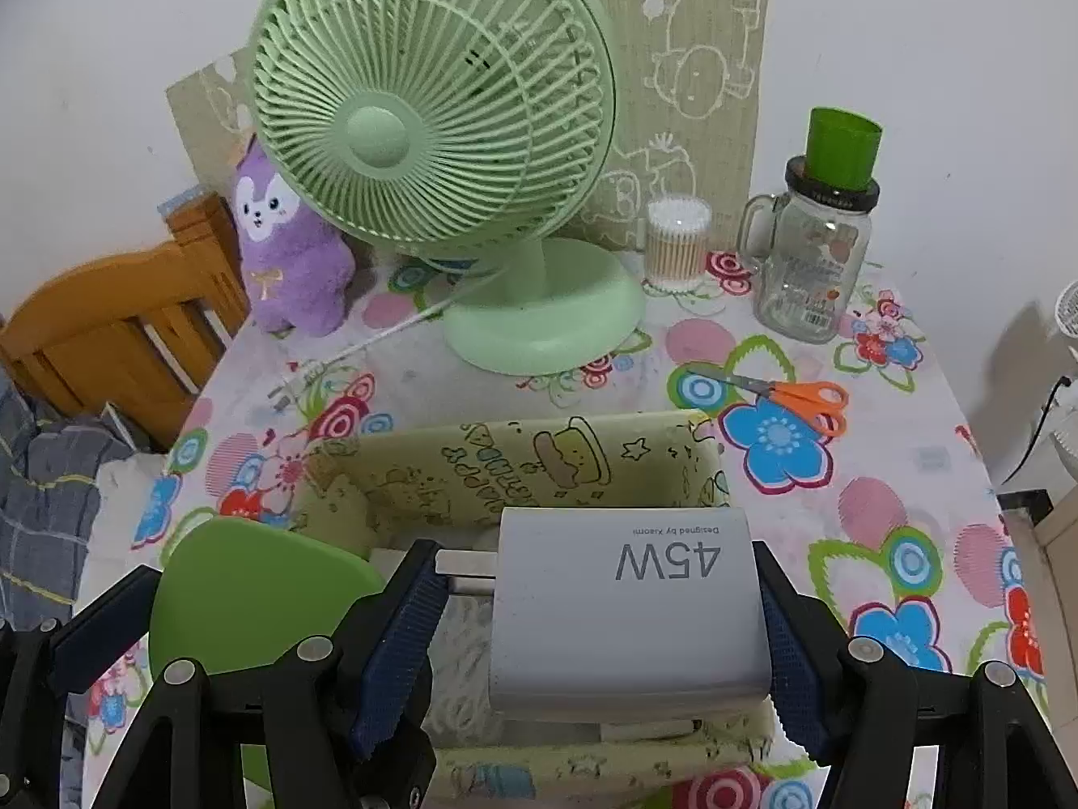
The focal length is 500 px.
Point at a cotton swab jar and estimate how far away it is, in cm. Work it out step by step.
Position in the image: (676, 244)
Edge pixels: (645, 240), (706, 244)
Span in the image = √((706 − 645)² + (244 − 240)²) = 61 px
Actual span ≈ 5.1 cm
Depth = focal length × actual span ÷ span in the image = 500 × 5.1 ÷ 61 = 41.8 cm
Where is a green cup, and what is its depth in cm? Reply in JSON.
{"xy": [842, 149], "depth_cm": 26.3}
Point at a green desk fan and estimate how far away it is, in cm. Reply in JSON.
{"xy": [433, 134], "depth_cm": 19.2}
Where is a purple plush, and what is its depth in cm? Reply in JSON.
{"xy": [287, 256], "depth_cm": 36.9}
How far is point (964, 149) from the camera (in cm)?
34.9
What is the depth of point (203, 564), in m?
0.108
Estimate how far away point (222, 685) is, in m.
0.061
